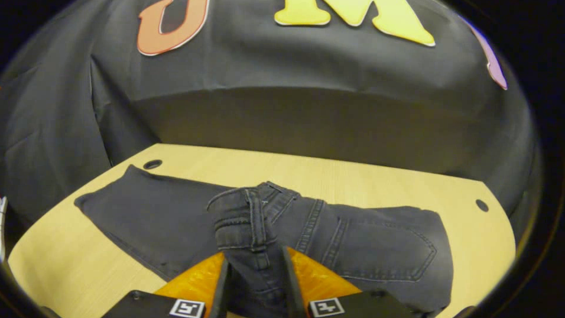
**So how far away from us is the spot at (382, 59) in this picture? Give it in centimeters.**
28.5 cm from the camera.

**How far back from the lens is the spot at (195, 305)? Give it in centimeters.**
About 5.7 cm from the camera.

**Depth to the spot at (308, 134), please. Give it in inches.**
It's roughly 16.5 in from the lens.

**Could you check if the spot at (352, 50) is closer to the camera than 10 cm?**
No

